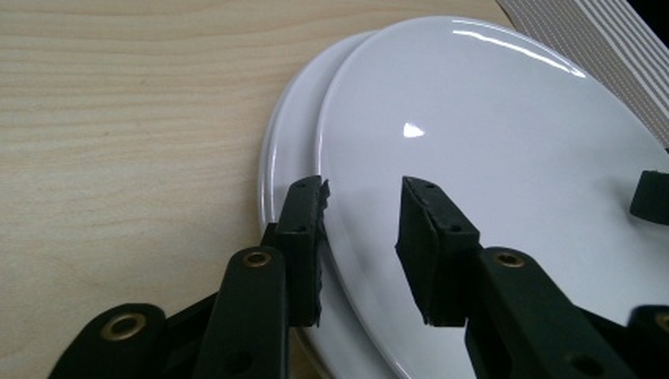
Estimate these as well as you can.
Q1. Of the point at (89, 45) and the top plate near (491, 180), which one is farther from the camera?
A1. The top plate near (491, 180) is deeper.

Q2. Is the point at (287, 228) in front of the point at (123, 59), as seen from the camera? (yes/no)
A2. yes

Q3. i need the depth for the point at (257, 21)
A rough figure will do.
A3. It's 18 cm away.

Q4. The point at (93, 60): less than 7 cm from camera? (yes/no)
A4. no

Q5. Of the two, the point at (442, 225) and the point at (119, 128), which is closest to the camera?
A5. That would be the point at (442, 225).

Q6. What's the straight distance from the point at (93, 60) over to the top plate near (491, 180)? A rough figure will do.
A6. About 19 cm apart.

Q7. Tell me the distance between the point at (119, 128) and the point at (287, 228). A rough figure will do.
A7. My estimate is 9 cm.

